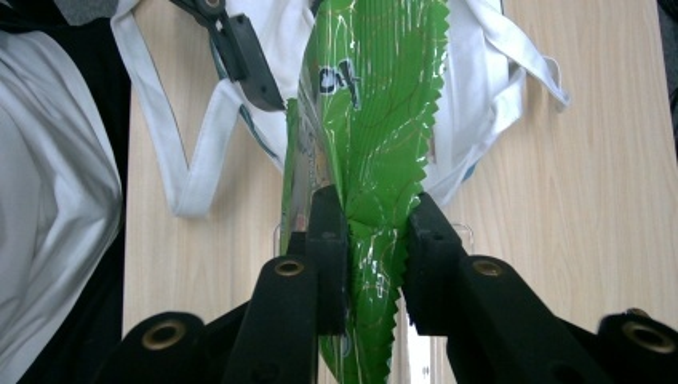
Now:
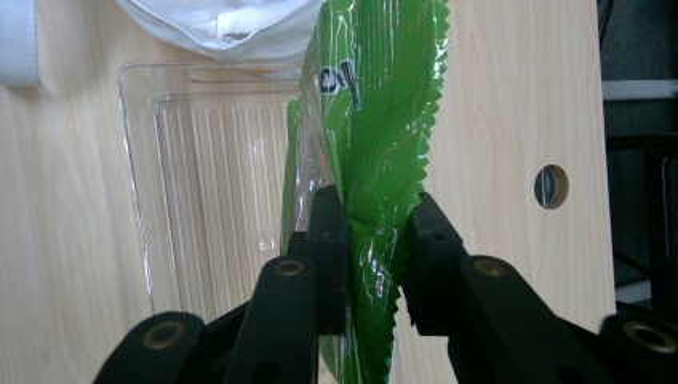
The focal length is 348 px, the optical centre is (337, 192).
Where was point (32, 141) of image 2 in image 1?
[186, 255]
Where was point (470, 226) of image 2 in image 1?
hidden
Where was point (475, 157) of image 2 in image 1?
[553, 293]
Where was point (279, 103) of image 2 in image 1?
hidden
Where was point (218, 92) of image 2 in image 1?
hidden
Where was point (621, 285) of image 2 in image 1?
out of view
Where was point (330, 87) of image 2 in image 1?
moved
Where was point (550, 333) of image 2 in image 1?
on the gripper
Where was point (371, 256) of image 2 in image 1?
moved
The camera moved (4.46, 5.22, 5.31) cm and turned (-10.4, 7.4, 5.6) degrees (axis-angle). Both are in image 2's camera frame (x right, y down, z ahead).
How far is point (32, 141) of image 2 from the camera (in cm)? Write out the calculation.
In image 1: (186, 255)
Lens distortion: small
Without the rotation = (186, 255) rotated by (10.4, -7.4, -5.6) degrees = (137, 210)
Disparity in x = 137 − 32 = 105 px
Pixels from centre = 137 − 337 = -200 px
Depth = (focal length × move right − pixels from centre × move ahead) / disparity = (348 × 4.46 − (-200) × 5.31) / 105 = (1552.08 − (-1062)) / 105 = 2614.08 / 105 = 24.9 cm
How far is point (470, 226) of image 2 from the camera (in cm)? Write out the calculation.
In image 1: hidden, so can't triangulate
Estimated depth ≈ 35.2 cm
